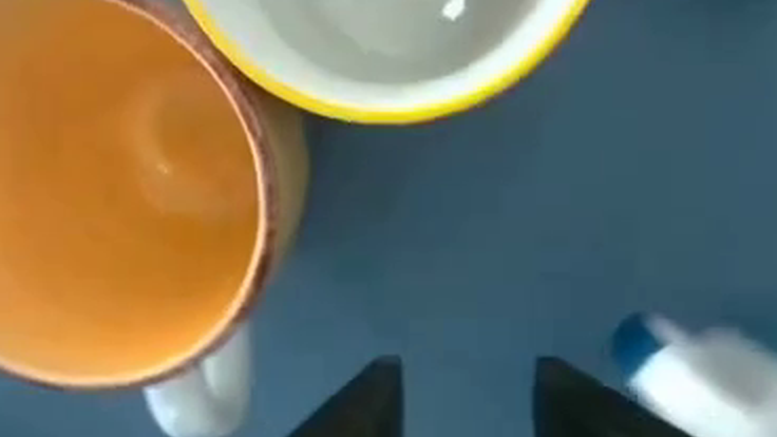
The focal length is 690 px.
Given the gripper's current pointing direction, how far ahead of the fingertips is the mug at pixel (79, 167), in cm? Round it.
8
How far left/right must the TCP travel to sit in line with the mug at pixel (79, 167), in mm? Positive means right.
-99
